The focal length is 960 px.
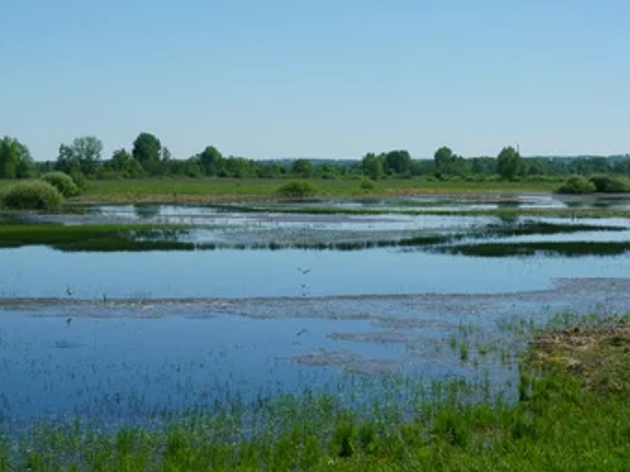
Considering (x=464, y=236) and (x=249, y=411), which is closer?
(x=249, y=411)

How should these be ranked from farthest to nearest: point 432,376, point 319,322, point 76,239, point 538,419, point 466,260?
point 76,239, point 466,260, point 319,322, point 432,376, point 538,419

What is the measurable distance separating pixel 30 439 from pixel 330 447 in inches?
199

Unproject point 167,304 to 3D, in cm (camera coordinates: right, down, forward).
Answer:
(-496, 231, 3216)

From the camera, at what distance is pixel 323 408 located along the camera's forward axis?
18233 mm

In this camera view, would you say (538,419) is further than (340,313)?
No

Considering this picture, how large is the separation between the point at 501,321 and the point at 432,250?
71.4 feet

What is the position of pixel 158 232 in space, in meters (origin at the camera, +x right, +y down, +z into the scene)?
(-9.95, -0.23, 60.53)

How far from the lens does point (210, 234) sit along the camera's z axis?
2370 inches

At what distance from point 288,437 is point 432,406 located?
3894mm

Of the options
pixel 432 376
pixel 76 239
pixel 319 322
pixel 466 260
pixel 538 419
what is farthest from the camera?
pixel 76 239

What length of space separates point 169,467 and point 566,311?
19963 millimetres

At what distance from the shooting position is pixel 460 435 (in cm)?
1576

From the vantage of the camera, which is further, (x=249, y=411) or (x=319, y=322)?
(x=319, y=322)

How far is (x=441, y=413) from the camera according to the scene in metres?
17.0

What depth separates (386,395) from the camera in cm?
1976

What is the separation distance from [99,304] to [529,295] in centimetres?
1537

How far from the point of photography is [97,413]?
1799 centimetres

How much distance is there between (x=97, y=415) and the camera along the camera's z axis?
1783 centimetres

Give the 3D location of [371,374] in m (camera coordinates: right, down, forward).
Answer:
(1.27, 3.14, 21.93)

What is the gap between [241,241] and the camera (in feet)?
180

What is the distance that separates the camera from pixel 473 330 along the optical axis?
2789cm

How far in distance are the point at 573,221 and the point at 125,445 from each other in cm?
6475
